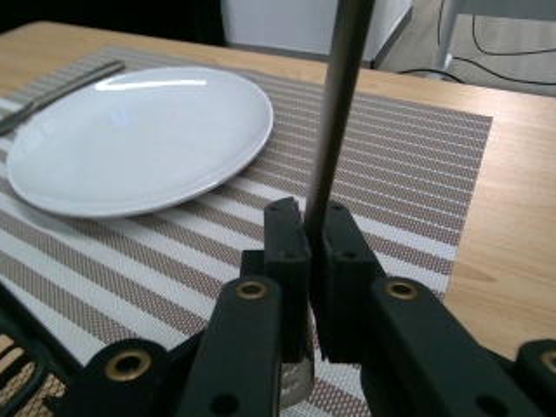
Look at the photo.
<question>Of the two, pixel [548, 92] and pixel [395, 237], which one is farther back?</question>
<answer>Probably pixel [548, 92].</answer>
<question>Find the distance between pixel [254, 131] and the camera.</question>
<answer>Its depth is about 0.286 m.</answer>
<question>How far does pixel [431, 172] lie from the point of view of this shot?</question>
<answer>That's 0.261 m.</answer>
<question>Is the camera closer to pixel [525, 322] than to pixel [79, 266]? Answer yes or no.</question>
<answer>yes</answer>
<question>What depth does the camera see pixel [99, 339] at?</question>
<answer>Pixel [99, 339] sits about 0.183 m away.</answer>
